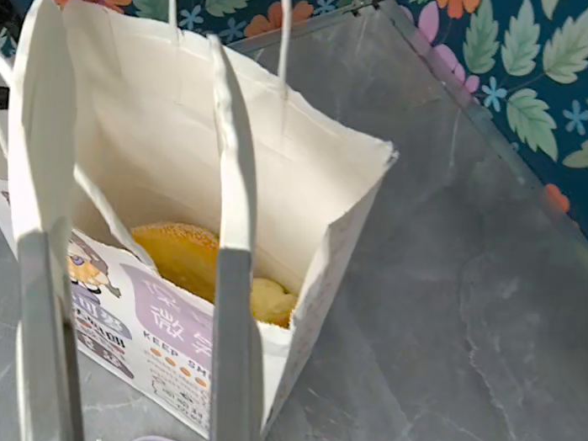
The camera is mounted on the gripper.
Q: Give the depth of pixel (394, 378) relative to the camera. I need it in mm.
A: 525 millimeters
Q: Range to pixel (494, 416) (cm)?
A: 52.1 centimeters
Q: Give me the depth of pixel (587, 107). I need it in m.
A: 0.621 meters
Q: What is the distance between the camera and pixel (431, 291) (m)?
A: 0.578 meters
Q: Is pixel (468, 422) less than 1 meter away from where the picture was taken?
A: yep
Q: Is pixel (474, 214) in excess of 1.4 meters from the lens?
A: nope
